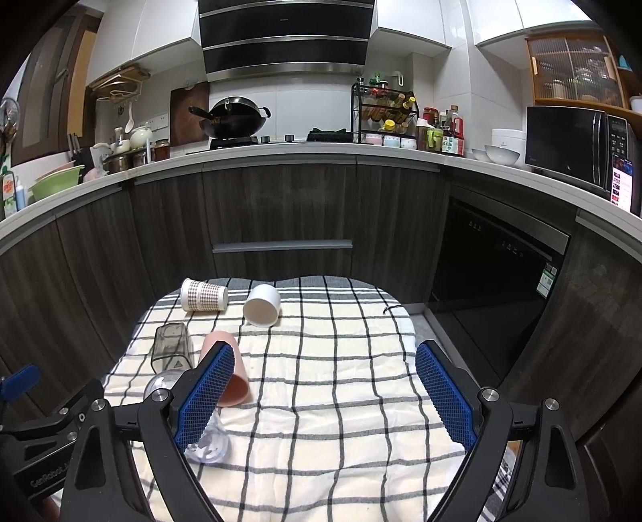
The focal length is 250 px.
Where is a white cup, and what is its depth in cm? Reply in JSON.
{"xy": [262, 305], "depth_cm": 44.0}
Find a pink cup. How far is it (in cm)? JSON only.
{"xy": [236, 386], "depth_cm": 31.2}
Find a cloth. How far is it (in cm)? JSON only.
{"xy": [341, 402], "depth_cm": 31.9}
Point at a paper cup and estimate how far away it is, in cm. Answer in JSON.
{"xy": [202, 295], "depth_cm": 46.5}
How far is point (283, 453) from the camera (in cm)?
24.4
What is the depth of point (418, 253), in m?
1.06
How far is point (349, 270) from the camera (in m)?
1.07
